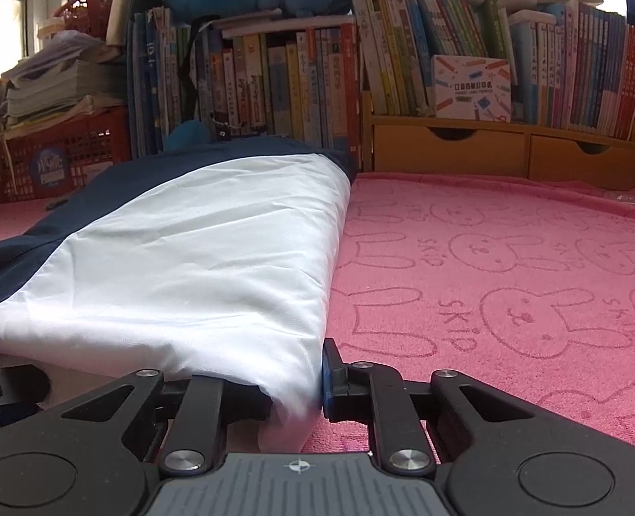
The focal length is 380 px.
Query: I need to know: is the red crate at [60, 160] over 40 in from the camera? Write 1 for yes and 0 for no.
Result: 0
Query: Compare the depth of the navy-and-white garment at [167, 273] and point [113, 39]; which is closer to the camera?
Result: the navy-and-white garment at [167, 273]
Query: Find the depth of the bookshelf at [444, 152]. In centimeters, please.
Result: 51 cm
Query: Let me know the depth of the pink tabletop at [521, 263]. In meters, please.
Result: 0.29 m
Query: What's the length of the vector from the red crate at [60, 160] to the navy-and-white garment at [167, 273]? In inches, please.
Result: 23 in
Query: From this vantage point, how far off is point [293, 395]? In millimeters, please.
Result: 98 mm
